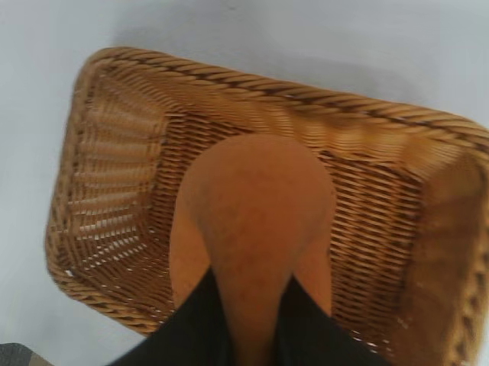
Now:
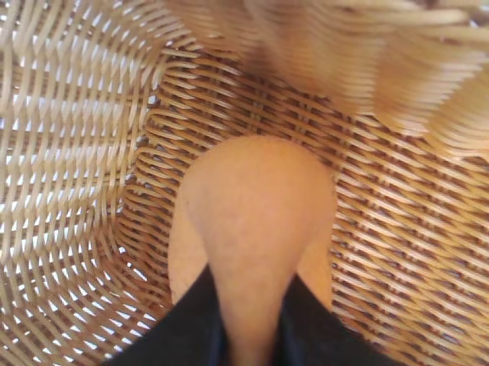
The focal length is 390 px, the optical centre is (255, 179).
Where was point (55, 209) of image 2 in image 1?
[114, 204]
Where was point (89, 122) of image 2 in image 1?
[130, 155]
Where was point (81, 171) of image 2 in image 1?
[127, 183]
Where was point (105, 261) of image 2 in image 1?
[142, 237]
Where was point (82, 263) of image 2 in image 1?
[130, 238]
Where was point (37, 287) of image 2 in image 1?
[106, 248]
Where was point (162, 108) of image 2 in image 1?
[168, 145]
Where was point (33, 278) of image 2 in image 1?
[103, 243]
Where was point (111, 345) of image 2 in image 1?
[148, 274]
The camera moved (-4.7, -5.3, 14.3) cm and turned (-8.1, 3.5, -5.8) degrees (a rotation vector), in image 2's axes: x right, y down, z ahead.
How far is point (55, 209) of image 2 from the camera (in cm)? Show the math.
Match in image 1: (114, 204)
Lens distortion: small
With the camera's turn undone = (114, 204) rotated by (8.1, -3.5, 5.8) degrees = (87, 133)
Shift in y = 133 - 209 = -76 px
Pixels from centre = 133 - 179 = -46 px
Depth = (focal length × move down - pixels from centre × move ahead) / shift = (390 × (-5.3) - (-46) × 14.3) / (-76) = (-2067 - (-657.8)) / (-76) = -1409.2 / (-76) = 18.5 cm
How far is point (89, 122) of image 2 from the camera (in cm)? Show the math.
Match in image 1: (130, 155)
Lens distortion: small
With the camera's turn undone = (130, 155) rotated by (8.1, -3.5, 5.8) degrees = (106, 83)
Shift in y = 83 - 122 = -39 px
Pixels from centre = 83 - 179 = -96 px
Depth = (focal length × move down - pixels from centre × move ahead) / shift = (390 × (-5.3) - (-96) × 14.3) / (-39) = (-2067 - (-1372.8)) / (-39) = -694.2 / (-39) = 17.8 cm
